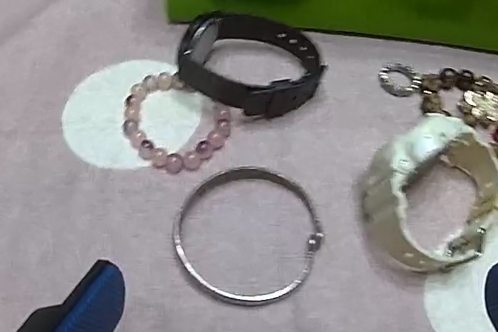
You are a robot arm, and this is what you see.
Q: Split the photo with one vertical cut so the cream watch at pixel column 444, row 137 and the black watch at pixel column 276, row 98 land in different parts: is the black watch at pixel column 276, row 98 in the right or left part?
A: left
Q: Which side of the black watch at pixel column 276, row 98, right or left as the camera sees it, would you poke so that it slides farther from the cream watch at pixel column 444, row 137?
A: right
